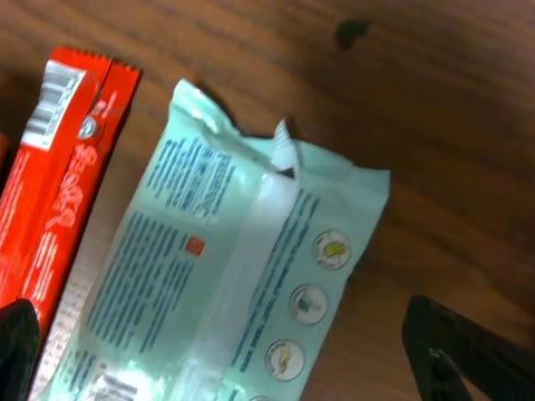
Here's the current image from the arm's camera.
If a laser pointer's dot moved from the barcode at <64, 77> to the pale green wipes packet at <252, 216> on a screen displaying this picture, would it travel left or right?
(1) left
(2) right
2

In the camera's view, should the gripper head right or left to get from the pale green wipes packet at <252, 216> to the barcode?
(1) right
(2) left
2

